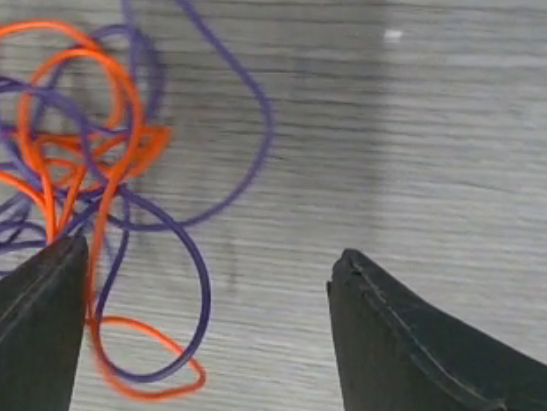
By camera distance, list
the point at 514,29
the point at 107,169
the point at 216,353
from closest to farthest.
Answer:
the point at 514,29, the point at 107,169, the point at 216,353

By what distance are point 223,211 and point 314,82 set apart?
0.044 m

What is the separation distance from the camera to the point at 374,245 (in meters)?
0.189

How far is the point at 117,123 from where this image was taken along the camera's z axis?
184mm

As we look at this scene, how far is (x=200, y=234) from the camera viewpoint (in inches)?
7.66

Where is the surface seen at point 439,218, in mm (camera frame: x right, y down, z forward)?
(43, 3, 184)

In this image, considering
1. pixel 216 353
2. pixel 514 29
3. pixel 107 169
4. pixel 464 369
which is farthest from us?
pixel 216 353

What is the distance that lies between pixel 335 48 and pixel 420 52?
20mm

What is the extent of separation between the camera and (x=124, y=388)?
8.45 inches

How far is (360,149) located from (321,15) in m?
0.036

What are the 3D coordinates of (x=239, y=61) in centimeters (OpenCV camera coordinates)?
(-0.9, -3.7, 17.5)

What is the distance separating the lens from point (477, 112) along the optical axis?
0.173 m

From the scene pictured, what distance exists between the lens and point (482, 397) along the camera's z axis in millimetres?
71

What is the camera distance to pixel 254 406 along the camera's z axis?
214mm

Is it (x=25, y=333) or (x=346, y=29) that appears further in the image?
(x=346, y=29)

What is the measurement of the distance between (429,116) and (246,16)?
0.052 meters

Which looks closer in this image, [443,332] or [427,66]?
[443,332]

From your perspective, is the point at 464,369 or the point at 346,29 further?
the point at 346,29

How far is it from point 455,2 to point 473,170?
42mm

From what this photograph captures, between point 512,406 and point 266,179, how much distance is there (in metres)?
0.125

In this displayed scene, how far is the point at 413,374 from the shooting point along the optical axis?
0.088 meters

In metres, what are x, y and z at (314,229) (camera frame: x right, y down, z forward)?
(0.011, 0.006, 0.190)

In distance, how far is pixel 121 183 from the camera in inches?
7.36
